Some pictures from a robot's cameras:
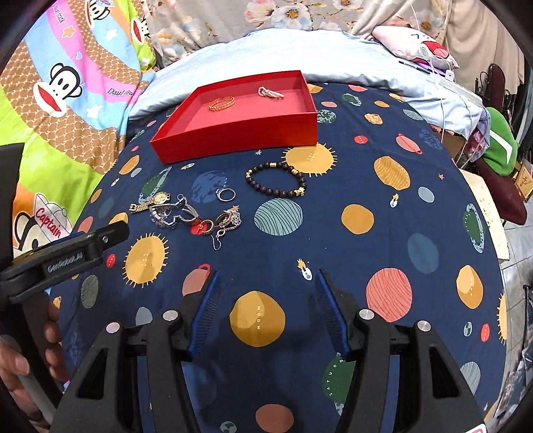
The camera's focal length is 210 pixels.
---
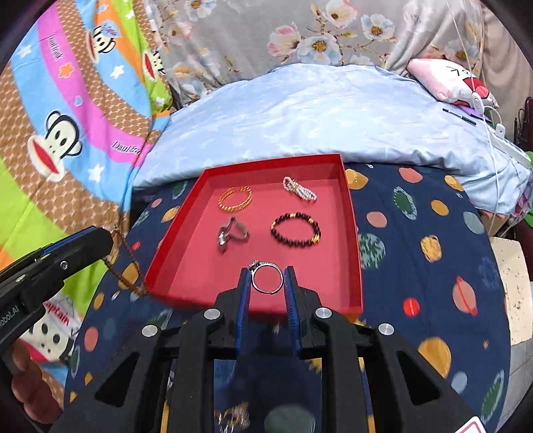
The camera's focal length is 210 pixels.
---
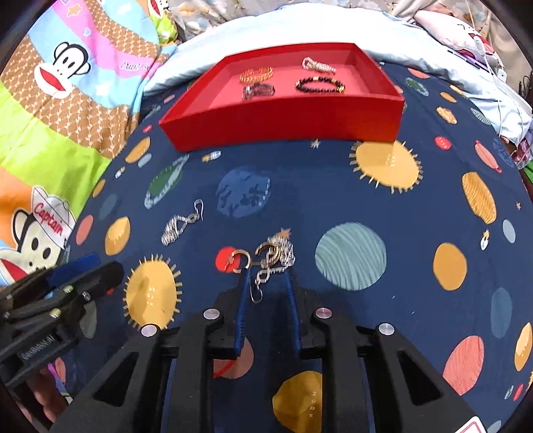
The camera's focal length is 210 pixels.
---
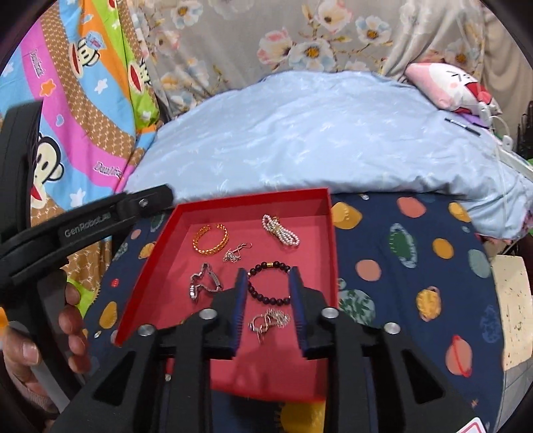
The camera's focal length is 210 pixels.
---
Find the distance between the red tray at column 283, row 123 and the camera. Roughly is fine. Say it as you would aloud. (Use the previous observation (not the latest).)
One hundred seventy-one millimetres
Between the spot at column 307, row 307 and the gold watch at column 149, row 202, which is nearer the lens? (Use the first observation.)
The spot at column 307, row 307
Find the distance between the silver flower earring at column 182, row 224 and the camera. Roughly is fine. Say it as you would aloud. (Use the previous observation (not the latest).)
One hundred seventy-one millimetres
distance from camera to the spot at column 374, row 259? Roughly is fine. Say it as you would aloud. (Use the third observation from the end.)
Two hundred nineteen millimetres
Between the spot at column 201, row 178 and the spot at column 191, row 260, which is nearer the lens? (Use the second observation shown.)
The spot at column 191, row 260
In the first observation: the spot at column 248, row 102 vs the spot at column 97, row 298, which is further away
The spot at column 248, row 102
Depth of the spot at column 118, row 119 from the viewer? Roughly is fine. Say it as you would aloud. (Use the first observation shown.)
Four hundred twenty-five millimetres
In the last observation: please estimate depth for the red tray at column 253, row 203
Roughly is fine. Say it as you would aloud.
Two hundred ninety-six millimetres
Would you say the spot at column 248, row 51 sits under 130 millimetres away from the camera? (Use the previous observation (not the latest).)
No
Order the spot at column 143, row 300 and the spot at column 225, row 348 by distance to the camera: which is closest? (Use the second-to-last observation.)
The spot at column 225, row 348
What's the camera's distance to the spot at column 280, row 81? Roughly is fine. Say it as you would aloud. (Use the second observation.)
Seven hundred eighty-two millimetres
